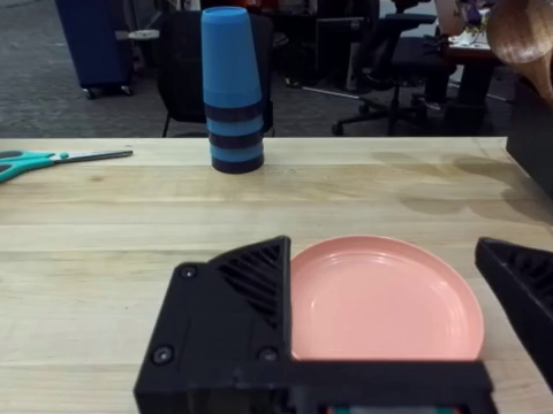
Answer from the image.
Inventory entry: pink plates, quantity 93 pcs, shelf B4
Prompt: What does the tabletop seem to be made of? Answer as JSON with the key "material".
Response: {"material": "wood"}

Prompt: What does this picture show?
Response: A black gripper is over a light wooden table with a pink plate, a stack of blue cups and teal-handled scissors, with office chairs behind.

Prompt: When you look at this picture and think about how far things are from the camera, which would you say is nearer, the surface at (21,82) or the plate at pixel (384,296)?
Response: The plate at pixel (384,296).

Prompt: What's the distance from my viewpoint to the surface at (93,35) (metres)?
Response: 2.755 m.

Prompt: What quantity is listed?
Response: 93 pcs

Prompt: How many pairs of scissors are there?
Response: There is one pair of scissors.

